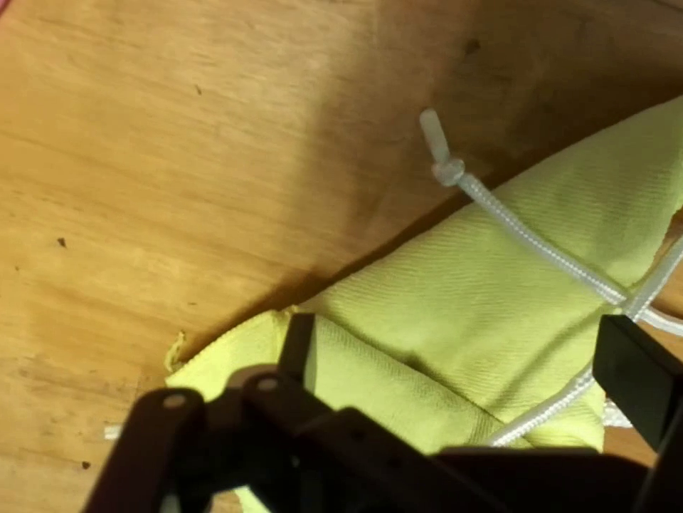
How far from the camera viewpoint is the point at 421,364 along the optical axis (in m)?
0.225

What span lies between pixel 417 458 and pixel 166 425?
4.8 centimetres

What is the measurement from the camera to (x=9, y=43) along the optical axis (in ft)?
0.641

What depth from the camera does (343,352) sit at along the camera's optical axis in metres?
0.214

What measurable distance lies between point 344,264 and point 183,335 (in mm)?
87

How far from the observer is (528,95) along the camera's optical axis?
18.9cm

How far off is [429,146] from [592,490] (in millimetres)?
142

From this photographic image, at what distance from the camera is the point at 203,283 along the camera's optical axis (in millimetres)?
237

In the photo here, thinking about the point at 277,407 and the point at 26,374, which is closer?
the point at 277,407

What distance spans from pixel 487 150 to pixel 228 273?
12.2 cm

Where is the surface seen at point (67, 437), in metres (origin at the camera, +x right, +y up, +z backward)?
(-0.150, -0.099, -0.292)

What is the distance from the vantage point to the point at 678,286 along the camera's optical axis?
220mm

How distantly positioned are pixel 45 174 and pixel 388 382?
16.6cm

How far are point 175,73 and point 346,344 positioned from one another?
0.123 metres

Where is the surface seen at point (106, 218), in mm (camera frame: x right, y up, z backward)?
(-100, 16, -226)

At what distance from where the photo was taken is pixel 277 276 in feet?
0.764

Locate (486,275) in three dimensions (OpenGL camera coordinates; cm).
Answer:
(5.7, -0.7, -20.2)

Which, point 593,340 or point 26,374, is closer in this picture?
point 593,340

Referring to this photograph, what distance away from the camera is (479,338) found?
0.215 meters

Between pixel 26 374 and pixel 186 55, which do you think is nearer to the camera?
pixel 186 55

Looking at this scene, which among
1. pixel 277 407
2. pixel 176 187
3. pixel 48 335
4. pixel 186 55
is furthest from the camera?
pixel 48 335

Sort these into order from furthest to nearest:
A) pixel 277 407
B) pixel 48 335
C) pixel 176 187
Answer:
pixel 48 335 > pixel 176 187 > pixel 277 407

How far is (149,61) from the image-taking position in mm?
195
